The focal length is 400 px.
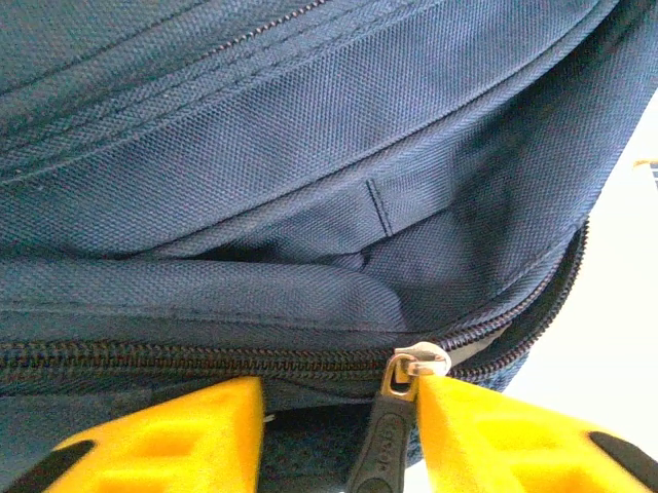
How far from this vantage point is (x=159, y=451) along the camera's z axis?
7.1 cm

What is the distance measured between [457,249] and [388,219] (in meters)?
0.021

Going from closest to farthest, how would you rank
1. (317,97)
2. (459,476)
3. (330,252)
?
(459,476) → (317,97) → (330,252)

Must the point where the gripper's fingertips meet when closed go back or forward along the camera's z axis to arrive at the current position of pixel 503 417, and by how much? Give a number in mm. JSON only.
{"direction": "back", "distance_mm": 23}

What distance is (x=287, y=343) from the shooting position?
94 millimetres

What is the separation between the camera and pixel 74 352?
0.073 metres

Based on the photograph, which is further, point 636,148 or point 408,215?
point 636,148

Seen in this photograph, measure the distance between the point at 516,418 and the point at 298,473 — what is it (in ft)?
0.159

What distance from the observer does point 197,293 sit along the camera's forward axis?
8.6 cm

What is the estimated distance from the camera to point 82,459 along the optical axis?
6.0 centimetres

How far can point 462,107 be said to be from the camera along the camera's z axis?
0.325 ft

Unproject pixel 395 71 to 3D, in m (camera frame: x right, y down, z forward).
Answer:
(0.014, -0.040, 0.091)

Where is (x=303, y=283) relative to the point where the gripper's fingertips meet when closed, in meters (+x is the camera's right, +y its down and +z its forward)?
(-0.009, -0.025, 0.004)

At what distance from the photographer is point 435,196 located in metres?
0.116

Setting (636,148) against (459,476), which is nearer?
(459,476)

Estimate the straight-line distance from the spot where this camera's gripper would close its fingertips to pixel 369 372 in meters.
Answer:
0.009

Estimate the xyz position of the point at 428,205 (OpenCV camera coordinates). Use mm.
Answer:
(28, -12, 116)

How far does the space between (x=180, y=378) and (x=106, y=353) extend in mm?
15

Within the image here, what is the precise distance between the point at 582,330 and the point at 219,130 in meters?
0.198

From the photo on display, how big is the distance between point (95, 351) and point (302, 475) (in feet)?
0.167

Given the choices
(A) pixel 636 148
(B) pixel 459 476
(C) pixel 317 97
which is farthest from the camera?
(A) pixel 636 148

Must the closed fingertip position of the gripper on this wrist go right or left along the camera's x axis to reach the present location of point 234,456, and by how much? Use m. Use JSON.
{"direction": "left", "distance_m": 0.019}

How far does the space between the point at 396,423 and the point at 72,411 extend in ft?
0.217

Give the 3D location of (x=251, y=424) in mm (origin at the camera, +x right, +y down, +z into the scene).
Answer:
(-16, 36, 81)

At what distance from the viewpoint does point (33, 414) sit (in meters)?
0.076

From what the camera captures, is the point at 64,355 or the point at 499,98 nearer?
the point at 64,355

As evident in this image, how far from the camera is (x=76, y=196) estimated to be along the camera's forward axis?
0.077 metres
